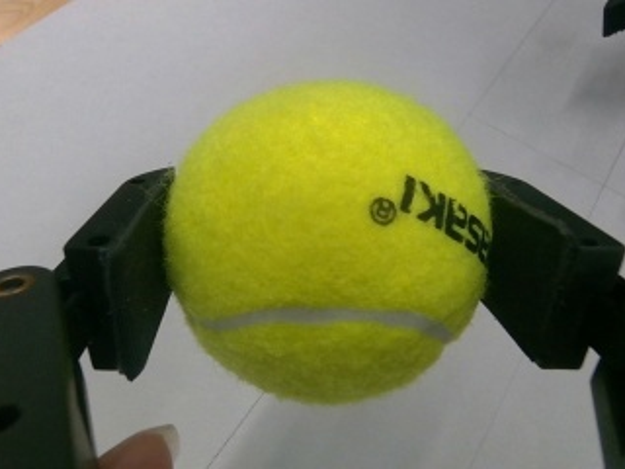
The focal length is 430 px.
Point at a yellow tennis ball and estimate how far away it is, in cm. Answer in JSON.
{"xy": [329, 229], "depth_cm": 7.5}
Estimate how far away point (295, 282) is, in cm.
7.7
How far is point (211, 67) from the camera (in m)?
0.298
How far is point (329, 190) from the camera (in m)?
0.075
